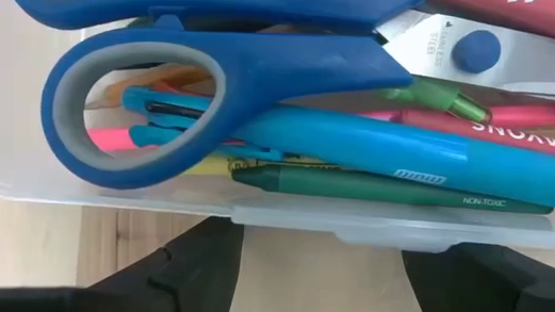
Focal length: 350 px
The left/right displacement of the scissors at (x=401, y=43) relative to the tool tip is 1.3 centimeters right.
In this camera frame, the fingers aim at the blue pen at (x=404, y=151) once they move up.
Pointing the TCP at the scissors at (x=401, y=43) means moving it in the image up.
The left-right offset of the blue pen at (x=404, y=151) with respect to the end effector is 1.3 centimeters right.
